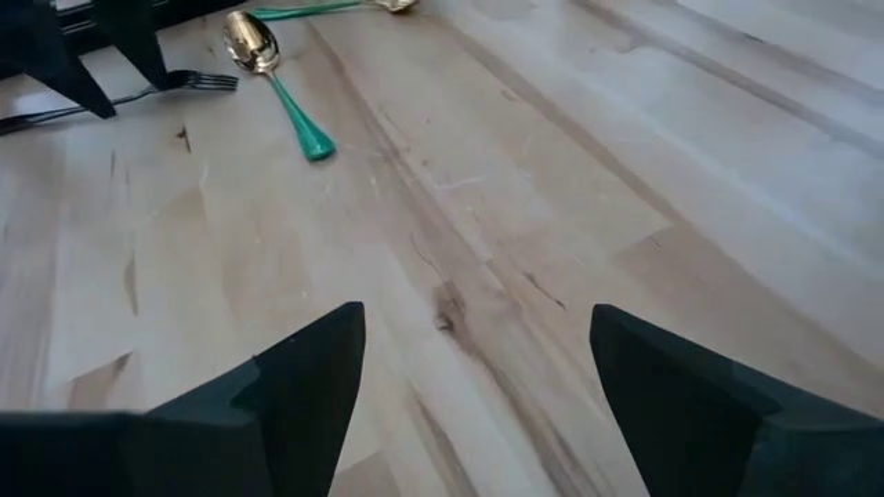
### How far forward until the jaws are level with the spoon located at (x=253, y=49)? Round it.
roughly 31 centimeters

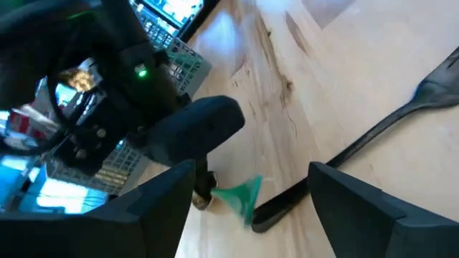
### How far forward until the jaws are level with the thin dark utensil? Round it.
roughly 2 centimeters

